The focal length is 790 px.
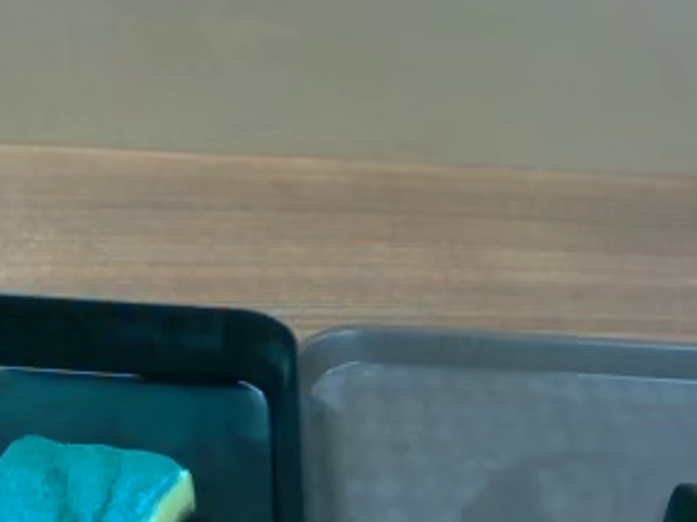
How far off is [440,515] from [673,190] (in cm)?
43.9

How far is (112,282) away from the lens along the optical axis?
17.13 inches

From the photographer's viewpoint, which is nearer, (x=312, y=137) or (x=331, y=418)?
(x=331, y=418)

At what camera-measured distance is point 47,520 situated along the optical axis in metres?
0.251

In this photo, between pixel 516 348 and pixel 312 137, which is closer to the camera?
pixel 516 348

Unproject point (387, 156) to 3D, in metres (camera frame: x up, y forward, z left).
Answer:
(0.083, 0.635, -0.029)

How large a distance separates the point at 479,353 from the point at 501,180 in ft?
0.830

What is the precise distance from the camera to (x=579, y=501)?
1.122ft

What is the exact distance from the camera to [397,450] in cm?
35.1

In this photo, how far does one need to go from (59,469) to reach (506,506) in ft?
0.589

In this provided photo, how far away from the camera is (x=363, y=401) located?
0.376m

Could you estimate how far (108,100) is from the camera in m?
0.569

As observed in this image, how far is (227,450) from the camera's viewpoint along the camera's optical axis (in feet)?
1.094

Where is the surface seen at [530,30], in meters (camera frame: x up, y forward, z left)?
(0.172, 0.601, -0.134)

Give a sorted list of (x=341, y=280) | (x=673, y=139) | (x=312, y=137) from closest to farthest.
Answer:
(x=341, y=280)
(x=312, y=137)
(x=673, y=139)

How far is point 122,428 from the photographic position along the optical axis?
0.334m

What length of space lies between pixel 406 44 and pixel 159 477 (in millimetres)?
409

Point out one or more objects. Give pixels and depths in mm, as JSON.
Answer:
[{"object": "smaller glossy black tray", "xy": [76, 333], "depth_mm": 346}, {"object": "grey tray", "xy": [656, 396], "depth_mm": 412}]
